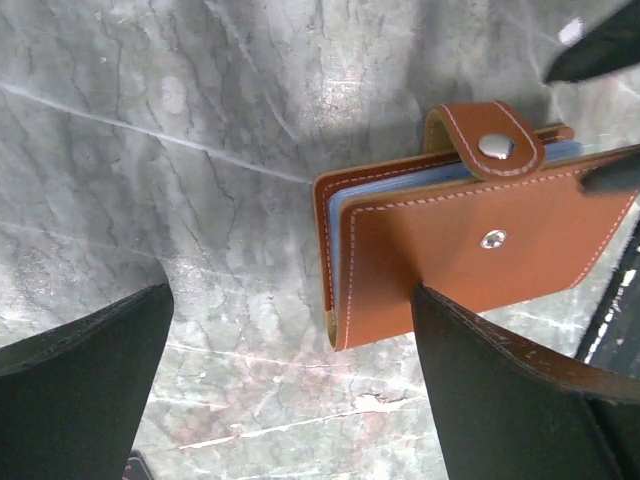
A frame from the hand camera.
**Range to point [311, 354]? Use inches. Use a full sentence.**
In camera coordinates, point [311, 354] has a depth of 7.3 inches.

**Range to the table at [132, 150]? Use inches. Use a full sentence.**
In camera coordinates, the table at [132, 150] has a depth of 4.9 inches.

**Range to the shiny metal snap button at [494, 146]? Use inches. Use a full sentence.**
In camera coordinates, the shiny metal snap button at [494, 146] has a depth of 4.7 inches.

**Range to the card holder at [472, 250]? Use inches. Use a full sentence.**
In camera coordinates, the card holder at [472, 250] has a depth of 5.6 inches.

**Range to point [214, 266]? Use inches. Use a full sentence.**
In camera coordinates, point [214, 266] has a depth of 5.9 inches.

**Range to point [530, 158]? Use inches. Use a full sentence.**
In camera coordinates, point [530, 158] has a depth of 4.6 inches.

